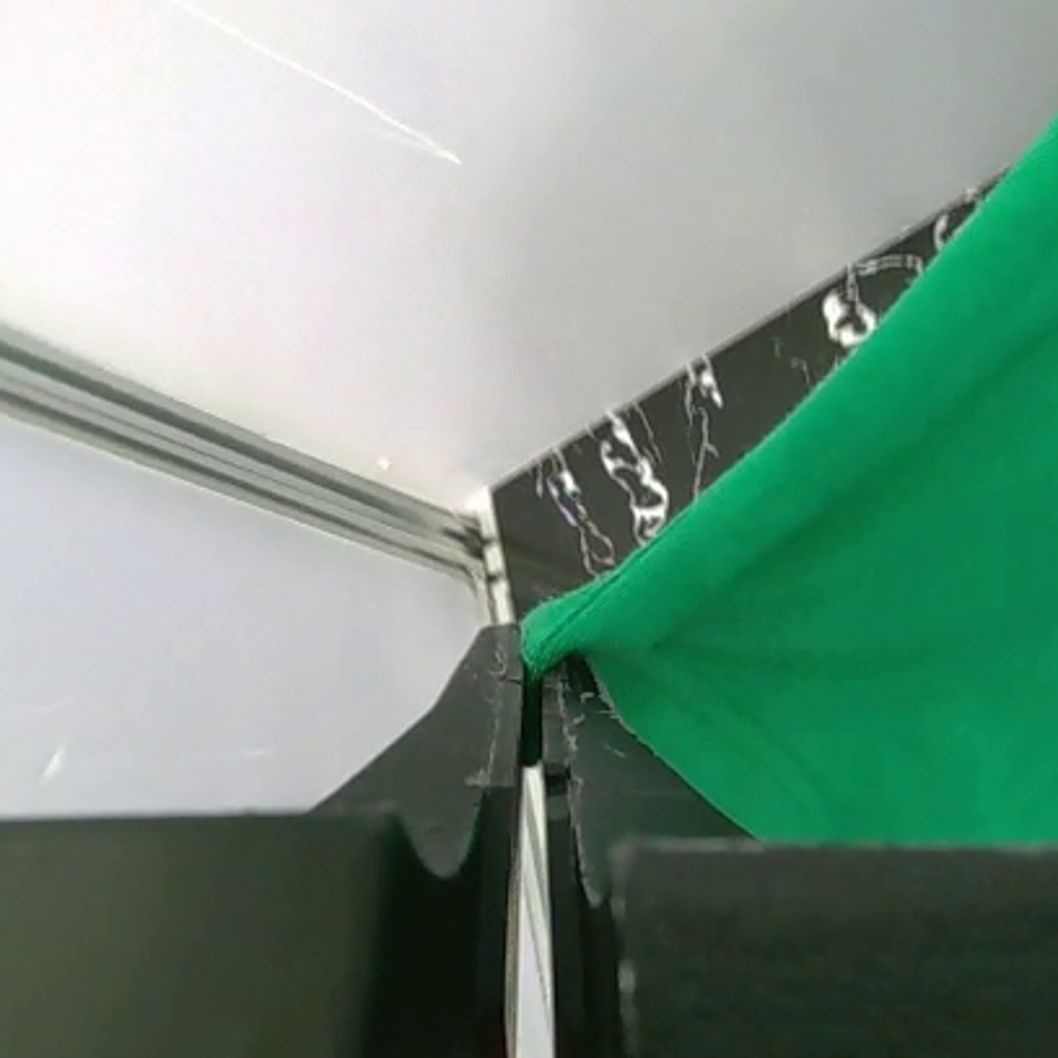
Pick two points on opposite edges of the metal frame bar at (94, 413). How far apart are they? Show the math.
Actual span ≈ 3.8 cm
Edges: (83, 442), (111, 375)
Span in pixels = √((111 − 83)² + (442 − 375)²) = 73 px
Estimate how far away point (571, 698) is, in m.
0.120
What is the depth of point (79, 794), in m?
0.452
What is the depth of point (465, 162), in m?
0.468
